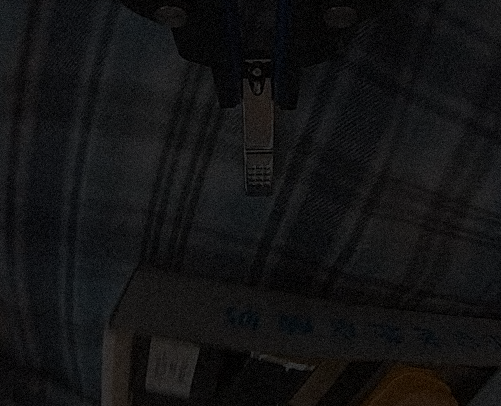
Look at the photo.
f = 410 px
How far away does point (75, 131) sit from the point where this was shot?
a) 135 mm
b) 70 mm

a) 135 mm

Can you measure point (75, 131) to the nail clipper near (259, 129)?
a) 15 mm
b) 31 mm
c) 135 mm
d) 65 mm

d) 65 mm

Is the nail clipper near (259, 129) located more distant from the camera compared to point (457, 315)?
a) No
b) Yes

a) No

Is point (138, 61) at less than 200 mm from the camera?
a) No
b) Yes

b) Yes

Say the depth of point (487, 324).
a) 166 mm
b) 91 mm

a) 166 mm

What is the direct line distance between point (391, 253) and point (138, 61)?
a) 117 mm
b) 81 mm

a) 117 mm

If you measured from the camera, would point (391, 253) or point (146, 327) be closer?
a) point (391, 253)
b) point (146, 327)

b) point (146, 327)

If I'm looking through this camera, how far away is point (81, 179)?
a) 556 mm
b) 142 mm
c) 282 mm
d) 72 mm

b) 142 mm

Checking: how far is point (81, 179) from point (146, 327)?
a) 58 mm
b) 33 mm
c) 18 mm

a) 58 mm

